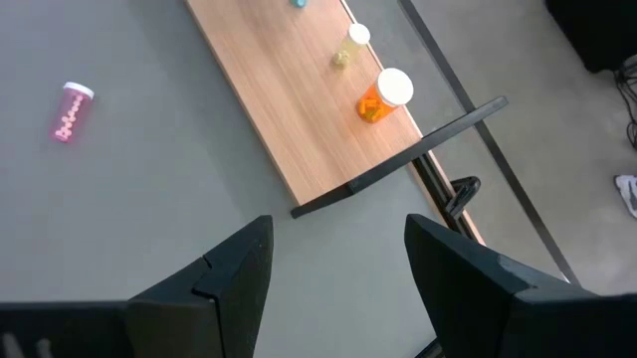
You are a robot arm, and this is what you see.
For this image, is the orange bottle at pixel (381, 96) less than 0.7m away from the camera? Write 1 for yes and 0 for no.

1

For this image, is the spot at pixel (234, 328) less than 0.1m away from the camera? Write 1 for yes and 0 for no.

1

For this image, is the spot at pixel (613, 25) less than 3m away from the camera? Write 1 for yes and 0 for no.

1

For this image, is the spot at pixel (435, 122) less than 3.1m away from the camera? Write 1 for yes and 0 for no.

1

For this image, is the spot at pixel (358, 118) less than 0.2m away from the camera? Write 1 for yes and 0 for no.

0

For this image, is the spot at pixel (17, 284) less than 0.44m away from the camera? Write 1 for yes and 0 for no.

1

